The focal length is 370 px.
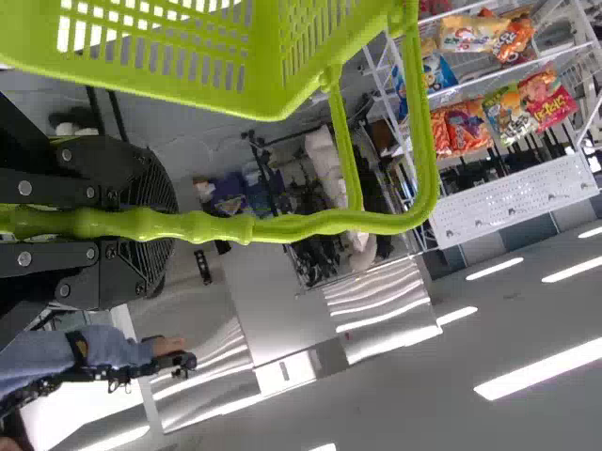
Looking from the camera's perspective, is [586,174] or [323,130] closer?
[586,174]

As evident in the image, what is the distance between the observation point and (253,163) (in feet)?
13.555

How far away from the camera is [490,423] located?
244.1 centimetres

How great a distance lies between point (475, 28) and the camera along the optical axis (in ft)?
4.452

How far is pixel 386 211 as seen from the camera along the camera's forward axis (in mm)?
3285

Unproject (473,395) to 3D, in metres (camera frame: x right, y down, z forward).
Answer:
(1.361, 1.363, 2.876)

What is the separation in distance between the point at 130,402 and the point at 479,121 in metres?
5.370

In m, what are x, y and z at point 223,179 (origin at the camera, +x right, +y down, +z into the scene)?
(-0.884, -0.484, 4.256)

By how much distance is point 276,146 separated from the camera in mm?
3756

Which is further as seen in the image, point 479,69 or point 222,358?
point 222,358

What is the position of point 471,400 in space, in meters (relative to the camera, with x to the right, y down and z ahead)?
(1.313, 1.373, 2.804)

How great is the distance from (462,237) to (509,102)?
0.576 metres

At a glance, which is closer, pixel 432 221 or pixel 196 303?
pixel 432 221

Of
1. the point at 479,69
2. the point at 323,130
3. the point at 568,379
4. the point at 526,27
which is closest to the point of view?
the point at 526,27

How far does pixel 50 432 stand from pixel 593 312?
21.332 feet

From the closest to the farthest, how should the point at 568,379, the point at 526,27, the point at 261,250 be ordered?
1. the point at 526,27
2. the point at 568,379
3. the point at 261,250

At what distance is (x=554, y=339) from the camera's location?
3372mm

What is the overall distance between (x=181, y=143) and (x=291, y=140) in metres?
1.098

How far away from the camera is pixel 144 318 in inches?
145.79

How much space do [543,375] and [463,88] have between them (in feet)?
8.070

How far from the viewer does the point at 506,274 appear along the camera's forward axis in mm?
6428

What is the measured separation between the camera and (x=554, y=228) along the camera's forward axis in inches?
324.37

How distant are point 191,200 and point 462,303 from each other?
436.0cm
